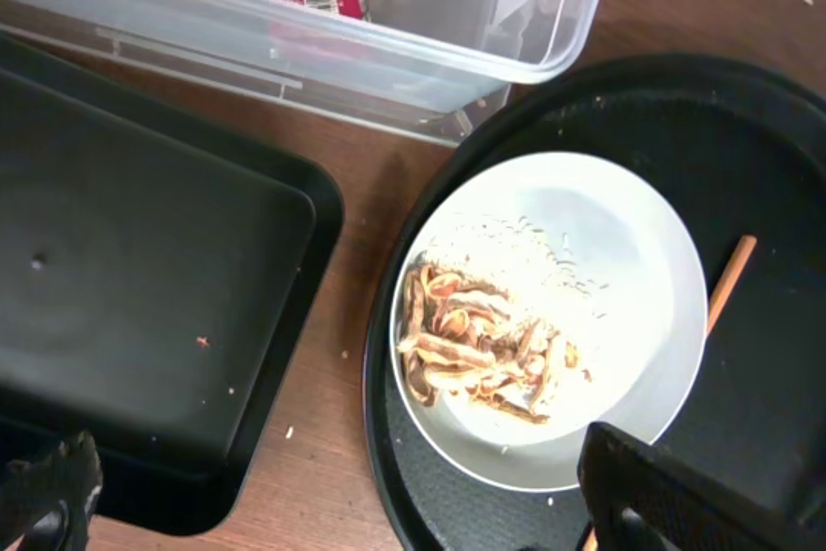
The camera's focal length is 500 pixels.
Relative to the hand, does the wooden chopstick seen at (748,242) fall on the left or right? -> I'm going with right.
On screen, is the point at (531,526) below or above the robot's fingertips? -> The point at (531,526) appears below the robot's fingertips in the image.
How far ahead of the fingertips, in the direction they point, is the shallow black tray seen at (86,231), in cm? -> That'd be 16.8 cm.
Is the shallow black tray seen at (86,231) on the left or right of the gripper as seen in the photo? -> Left, I think.
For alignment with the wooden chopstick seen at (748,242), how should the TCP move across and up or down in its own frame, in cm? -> Move 25.0 cm right and 4.2 cm down.
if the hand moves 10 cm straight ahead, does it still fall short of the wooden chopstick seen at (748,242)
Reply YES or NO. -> YES
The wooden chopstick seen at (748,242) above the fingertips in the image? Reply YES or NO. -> YES.
